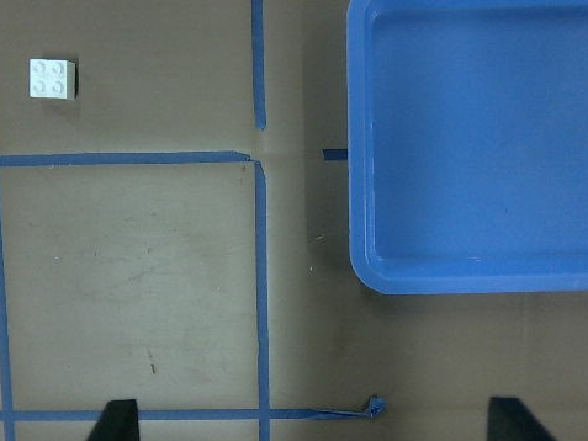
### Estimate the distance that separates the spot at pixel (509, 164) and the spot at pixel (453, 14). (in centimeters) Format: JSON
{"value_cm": 13.9}

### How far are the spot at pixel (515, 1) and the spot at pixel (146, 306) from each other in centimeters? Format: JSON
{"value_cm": 41.8}

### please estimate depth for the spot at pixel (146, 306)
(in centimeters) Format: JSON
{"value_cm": 52.3}

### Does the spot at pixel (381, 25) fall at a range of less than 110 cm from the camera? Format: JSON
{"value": true}

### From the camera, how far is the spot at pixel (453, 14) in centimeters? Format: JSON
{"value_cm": 48.9}

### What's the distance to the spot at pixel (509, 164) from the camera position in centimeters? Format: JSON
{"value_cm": 50.8}

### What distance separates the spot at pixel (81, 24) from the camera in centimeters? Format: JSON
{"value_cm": 48.7}

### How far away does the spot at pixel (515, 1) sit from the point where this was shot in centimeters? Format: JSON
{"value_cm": 48.2}

